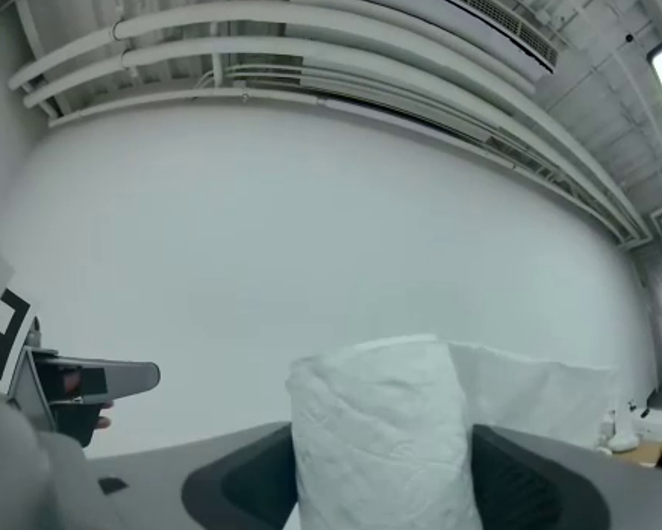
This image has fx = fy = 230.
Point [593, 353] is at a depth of 88.3 centimetres.
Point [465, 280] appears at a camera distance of 92.9 centimetres.
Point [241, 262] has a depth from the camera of 83.2 centimetres.
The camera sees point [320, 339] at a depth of 74.3 centimetres.
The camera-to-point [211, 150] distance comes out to 105.0 centimetres.
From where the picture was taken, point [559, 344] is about 86.6 centimetres away.
